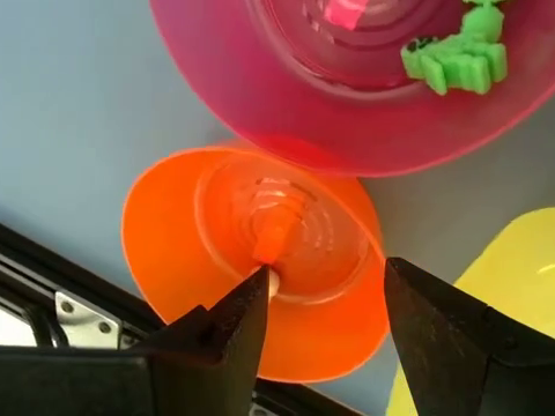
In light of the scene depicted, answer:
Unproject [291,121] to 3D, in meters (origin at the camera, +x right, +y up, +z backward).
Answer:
(0.005, 0.031, -0.137)

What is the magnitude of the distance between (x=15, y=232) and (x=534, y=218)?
0.320m

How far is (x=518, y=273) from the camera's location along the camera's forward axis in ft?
0.394

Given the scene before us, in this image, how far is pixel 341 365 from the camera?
16.2cm

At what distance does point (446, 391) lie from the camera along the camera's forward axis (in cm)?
7.0

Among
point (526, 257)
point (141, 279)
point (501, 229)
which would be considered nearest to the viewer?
point (526, 257)

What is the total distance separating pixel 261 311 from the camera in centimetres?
9.0

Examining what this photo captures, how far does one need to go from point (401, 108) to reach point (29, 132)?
20.9 centimetres

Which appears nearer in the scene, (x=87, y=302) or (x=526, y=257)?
(x=526, y=257)

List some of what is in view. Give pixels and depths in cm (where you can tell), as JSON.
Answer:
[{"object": "orange bowl", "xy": [245, 272]}, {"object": "pink bowl", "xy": [257, 81], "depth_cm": 13.9}]

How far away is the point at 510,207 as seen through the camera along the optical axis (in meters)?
0.147

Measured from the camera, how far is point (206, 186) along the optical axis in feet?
0.625

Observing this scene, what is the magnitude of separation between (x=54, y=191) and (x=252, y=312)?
0.214 metres

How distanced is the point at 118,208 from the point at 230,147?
13.0 cm

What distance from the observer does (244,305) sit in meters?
0.075

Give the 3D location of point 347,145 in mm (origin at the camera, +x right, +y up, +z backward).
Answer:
(24, 22, -130)

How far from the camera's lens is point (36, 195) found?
0.814 feet

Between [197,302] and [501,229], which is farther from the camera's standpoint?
[197,302]
